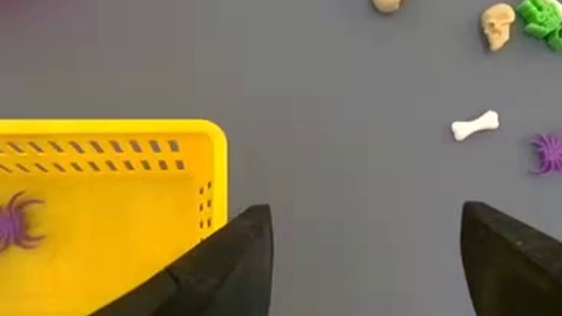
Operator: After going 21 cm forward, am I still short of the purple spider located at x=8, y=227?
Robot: no
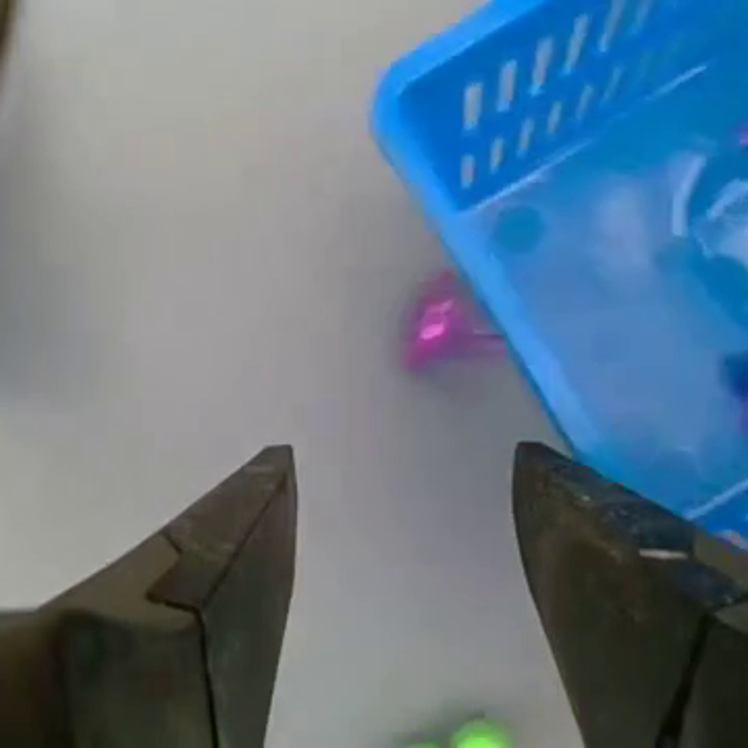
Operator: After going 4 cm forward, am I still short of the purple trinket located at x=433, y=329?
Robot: yes
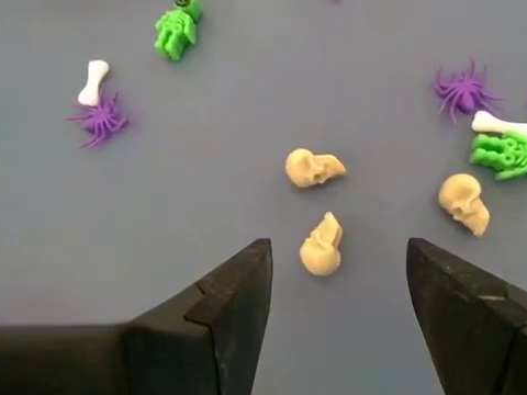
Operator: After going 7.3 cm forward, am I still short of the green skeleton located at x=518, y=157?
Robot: no
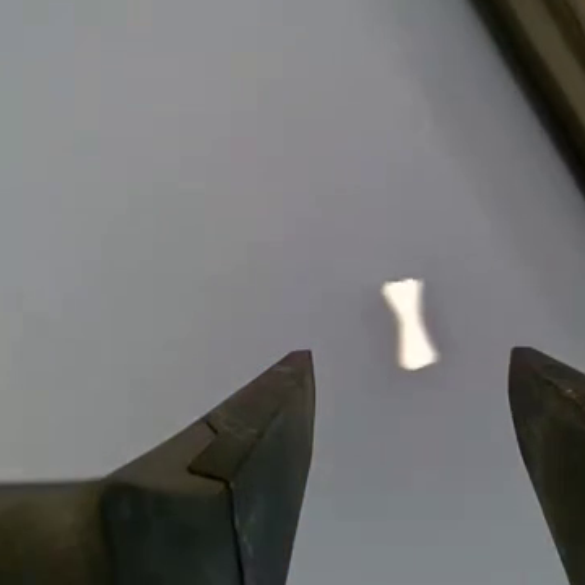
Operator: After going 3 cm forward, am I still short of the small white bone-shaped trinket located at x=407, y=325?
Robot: yes
